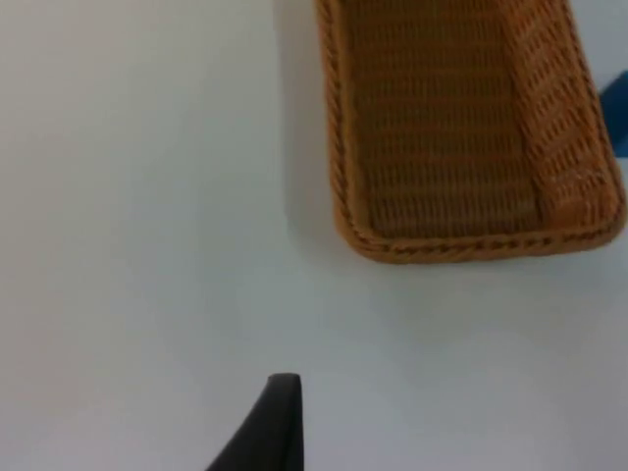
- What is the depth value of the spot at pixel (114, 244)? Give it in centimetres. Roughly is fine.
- Around 39 cm.
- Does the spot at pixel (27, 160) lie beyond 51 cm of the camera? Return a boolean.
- False
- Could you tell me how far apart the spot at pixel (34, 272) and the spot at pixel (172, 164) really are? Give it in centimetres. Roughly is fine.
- Approximately 11 cm.
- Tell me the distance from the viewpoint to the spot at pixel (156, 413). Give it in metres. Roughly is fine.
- I'd estimate 0.36 m.
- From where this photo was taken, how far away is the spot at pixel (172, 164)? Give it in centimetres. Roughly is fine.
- It's about 42 cm away.
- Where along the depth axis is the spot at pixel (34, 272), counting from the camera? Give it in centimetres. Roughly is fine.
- It's 38 cm away.
